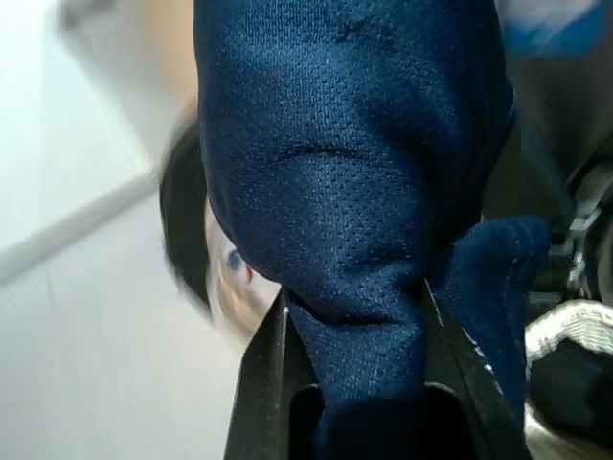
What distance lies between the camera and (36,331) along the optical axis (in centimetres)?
112.4

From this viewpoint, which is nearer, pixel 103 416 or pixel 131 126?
pixel 103 416

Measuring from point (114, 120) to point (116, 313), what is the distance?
0.735m

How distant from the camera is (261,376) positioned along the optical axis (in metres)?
0.073

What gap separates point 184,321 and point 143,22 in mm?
719

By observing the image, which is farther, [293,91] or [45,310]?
[45,310]

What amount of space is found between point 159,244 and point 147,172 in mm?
425

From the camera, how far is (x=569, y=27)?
0.260 metres

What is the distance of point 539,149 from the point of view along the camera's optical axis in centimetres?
28.7

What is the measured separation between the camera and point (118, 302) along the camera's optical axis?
112.9 cm

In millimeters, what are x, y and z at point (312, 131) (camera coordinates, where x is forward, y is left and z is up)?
(73, -2, 20)

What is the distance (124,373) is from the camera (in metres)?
0.919

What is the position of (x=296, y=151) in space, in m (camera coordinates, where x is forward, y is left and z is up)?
(0.074, 0.002, 0.016)

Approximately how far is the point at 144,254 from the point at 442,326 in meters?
1.337

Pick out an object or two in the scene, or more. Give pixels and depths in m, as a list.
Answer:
- blue cloth (355, 172): 0.073 m

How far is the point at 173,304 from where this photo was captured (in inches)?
41.72

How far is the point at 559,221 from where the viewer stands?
31.2 cm

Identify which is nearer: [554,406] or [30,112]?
[554,406]
